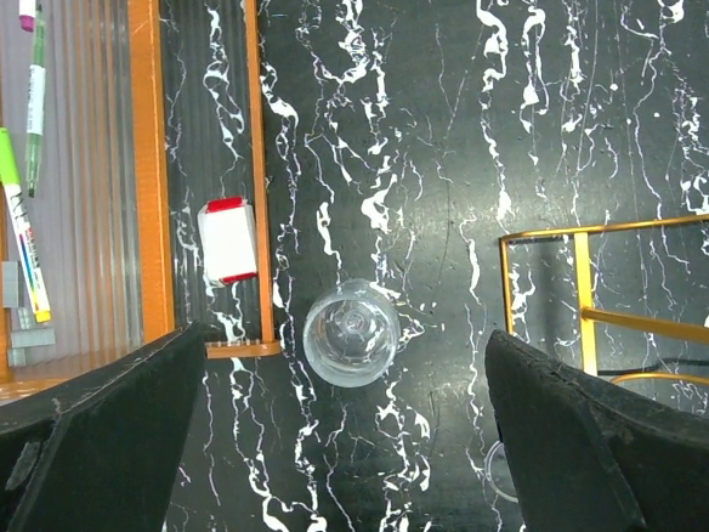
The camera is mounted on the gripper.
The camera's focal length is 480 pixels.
The red-and-white block near column 228, row 239 has a depth from the camera of 46.0 centimeters.
The spot at column 162, row 5 sits 48.6 centimeters from the camera.
Measured in 3D, the distance from the spot at column 482, row 27 to the red-and-white block near column 228, row 239 is 32.4 centimeters.
Of the spot at column 27, row 91 and the spot at column 574, row 241, the camera is farther from the spot at column 574, row 241.
Taking depth into account, the spot at column 534, row 1 and the spot at column 574, row 241 are 24.1 centimeters apart.
As the crow flies, the spot at column 27, row 91 to the spot at column 652, row 364 is 58.1 centimeters.
